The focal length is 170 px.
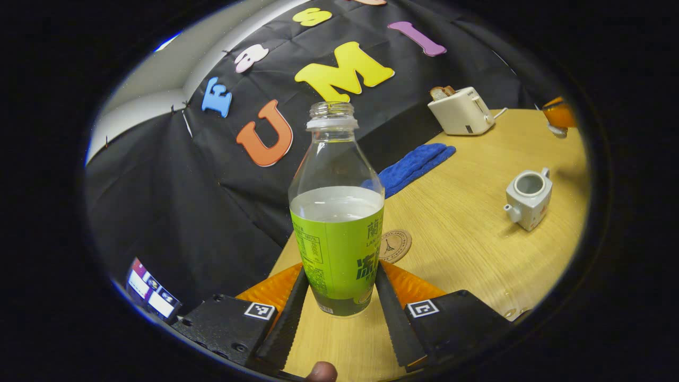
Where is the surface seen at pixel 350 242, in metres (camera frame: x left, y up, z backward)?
(-0.006, -0.030, -0.089)

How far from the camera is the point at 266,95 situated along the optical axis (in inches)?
22.17

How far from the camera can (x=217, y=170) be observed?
69.9cm

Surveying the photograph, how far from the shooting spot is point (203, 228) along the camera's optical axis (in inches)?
22.61

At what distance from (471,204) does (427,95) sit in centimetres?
54.7

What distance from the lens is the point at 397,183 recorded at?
1.432 feet

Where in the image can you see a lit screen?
(150,295)

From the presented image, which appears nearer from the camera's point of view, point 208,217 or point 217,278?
point 217,278

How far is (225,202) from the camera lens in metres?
0.695

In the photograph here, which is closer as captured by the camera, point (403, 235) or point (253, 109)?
point (403, 235)

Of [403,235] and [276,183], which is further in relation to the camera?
[276,183]

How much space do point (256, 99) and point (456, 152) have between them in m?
0.805

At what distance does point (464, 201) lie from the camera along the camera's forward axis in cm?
23.3

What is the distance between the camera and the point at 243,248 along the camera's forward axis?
0.660 m

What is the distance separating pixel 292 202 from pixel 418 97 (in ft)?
2.182

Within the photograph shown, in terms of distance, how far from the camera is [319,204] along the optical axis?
87mm

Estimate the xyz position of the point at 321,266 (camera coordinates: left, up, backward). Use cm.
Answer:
(1.1, -5.1, -9.7)

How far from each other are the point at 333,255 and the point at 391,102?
0.616 metres
